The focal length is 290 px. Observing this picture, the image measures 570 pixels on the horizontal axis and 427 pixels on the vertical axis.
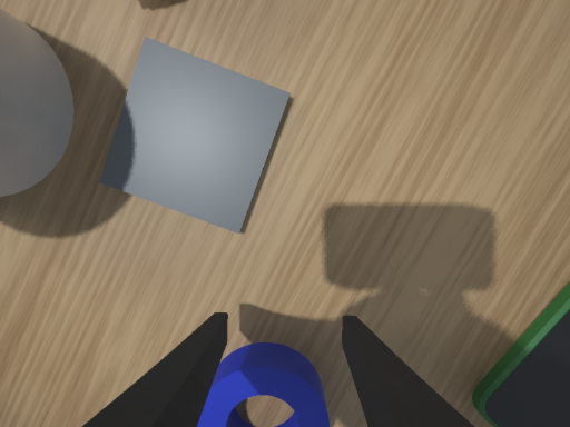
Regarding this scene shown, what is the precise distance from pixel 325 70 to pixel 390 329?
0.409ft

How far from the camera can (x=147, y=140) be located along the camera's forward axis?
0.413ft

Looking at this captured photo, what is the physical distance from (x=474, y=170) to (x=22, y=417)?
24.8 centimetres

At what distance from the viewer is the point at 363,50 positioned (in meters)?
0.128

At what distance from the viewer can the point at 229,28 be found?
0.126 m

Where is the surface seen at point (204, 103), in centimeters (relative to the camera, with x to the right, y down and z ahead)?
(-3.5, -4.7, 12.5)

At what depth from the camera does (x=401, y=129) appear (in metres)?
0.131

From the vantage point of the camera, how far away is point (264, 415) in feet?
0.471

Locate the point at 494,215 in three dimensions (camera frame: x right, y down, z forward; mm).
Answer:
(98, 1, 135)

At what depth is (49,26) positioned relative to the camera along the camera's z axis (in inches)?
4.96

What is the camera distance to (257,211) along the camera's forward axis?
13.4 cm

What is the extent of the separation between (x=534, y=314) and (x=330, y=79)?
148 mm

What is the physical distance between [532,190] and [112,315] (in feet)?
0.674

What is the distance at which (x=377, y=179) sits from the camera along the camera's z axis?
13.3cm
